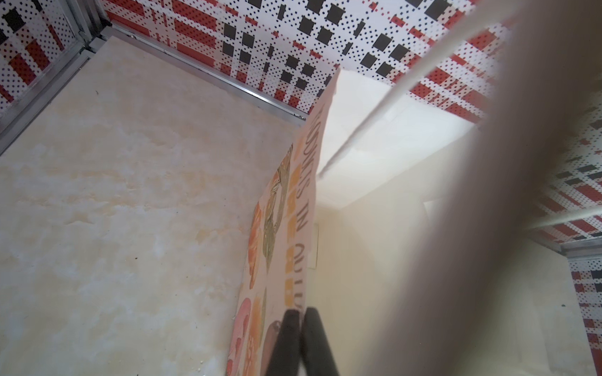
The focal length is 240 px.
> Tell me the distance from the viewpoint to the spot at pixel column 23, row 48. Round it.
33 cm.
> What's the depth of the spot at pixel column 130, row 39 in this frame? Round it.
40 cm.
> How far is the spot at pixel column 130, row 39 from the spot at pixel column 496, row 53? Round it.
57 cm.
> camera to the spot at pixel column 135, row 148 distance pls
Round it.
34 cm.
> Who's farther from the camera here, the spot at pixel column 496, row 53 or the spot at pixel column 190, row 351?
The spot at pixel column 496, row 53.
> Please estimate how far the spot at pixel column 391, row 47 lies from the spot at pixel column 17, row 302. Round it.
54 cm.
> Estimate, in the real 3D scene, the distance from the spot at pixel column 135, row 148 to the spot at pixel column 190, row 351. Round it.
26 cm.
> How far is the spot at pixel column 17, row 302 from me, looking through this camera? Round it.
25 cm.
